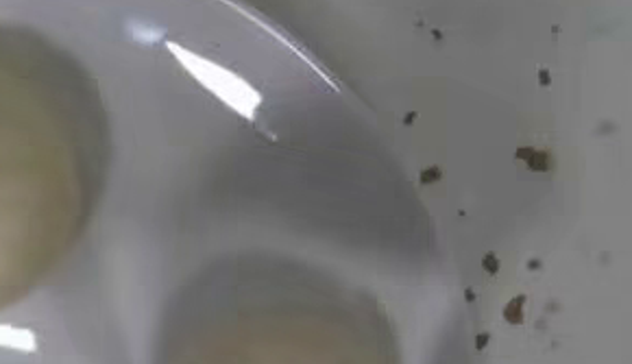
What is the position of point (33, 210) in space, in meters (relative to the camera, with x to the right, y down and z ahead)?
(-0.083, 0.008, 0.203)

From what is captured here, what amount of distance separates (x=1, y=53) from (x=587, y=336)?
23.5 centimetres

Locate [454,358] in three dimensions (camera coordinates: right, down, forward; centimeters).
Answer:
(4.6, 6.0, 24.2)

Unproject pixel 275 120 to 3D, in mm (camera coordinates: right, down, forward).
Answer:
(-14, -19, 231)

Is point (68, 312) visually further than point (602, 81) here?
No

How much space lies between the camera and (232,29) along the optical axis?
22.2 cm

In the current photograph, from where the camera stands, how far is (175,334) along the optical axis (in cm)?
23.7

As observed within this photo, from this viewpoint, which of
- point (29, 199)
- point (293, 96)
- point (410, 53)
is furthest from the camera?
point (410, 53)

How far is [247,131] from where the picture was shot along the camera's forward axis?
23.3 centimetres

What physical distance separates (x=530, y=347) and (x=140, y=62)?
0.178 metres

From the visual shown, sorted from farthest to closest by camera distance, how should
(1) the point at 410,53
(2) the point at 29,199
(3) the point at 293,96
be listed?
(1) the point at 410,53
(3) the point at 293,96
(2) the point at 29,199

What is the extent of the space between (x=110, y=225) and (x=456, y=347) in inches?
4.85

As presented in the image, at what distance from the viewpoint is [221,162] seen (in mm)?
235

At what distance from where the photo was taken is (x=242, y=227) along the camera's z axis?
0.786ft

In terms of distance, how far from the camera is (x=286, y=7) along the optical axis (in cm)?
25.6

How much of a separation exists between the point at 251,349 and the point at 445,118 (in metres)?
0.110

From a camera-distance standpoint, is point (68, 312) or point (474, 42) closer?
point (68, 312)

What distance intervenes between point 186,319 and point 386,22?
126mm

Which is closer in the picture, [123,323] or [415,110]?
[123,323]

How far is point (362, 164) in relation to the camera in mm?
233

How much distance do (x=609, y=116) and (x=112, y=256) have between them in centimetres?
19.2

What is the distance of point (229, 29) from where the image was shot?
0.729 ft

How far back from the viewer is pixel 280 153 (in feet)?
0.770
